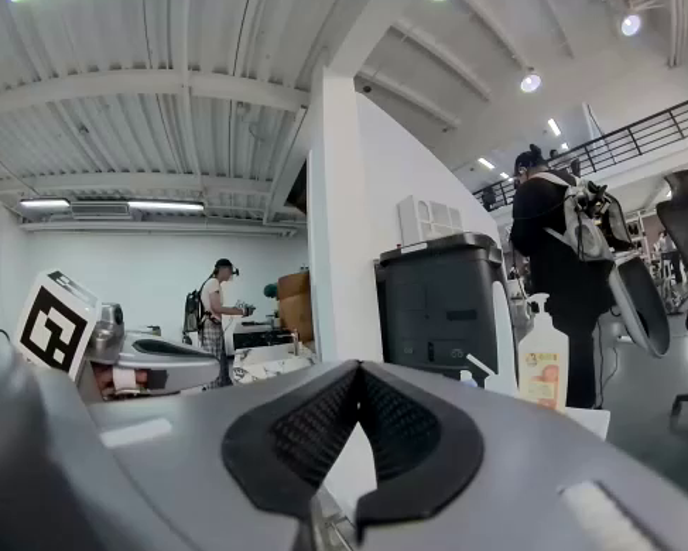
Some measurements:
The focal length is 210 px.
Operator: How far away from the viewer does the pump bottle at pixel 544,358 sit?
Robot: 0.30 m
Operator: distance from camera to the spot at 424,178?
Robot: 2.74 m
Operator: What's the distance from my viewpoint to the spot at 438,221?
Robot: 2.39 m
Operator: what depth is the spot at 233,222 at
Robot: 3.87 m
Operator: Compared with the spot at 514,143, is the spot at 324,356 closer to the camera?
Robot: yes
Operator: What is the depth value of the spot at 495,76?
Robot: 3.28 m
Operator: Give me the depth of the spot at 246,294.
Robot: 3.90 m
